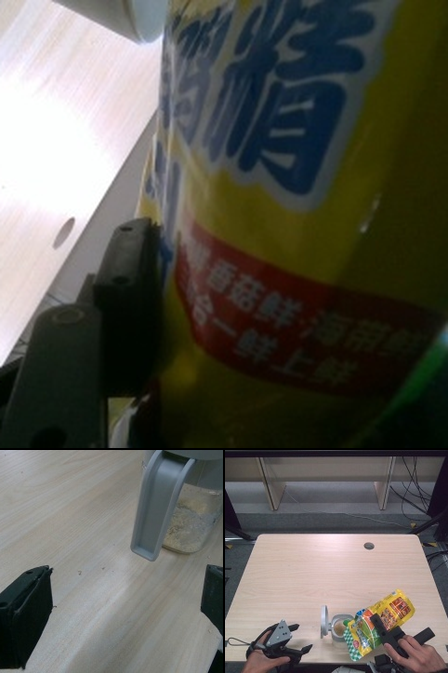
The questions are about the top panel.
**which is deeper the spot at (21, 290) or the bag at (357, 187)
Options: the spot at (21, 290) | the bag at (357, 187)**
the spot at (21, 290)

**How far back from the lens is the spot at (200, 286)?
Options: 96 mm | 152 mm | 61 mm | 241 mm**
61 mm

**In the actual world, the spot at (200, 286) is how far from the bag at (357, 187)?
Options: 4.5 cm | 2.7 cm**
2.7 cm

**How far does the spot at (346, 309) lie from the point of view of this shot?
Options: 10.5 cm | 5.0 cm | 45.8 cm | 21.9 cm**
5.0 cm

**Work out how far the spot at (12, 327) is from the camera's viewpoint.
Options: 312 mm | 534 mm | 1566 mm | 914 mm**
534 mm

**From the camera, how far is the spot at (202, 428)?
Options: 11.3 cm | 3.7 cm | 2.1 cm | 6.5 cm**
6.5 cm

